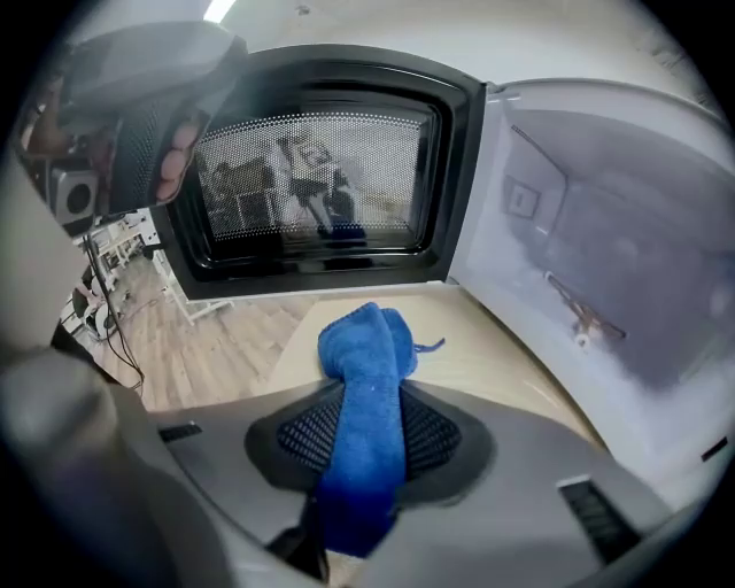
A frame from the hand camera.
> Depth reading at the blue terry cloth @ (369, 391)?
The blue terry cloth @ (369, 391) sits about 9.3 centimetres away.
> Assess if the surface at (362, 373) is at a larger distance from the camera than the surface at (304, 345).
No
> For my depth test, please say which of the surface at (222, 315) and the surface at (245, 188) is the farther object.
That would be the surface at (222, 315).
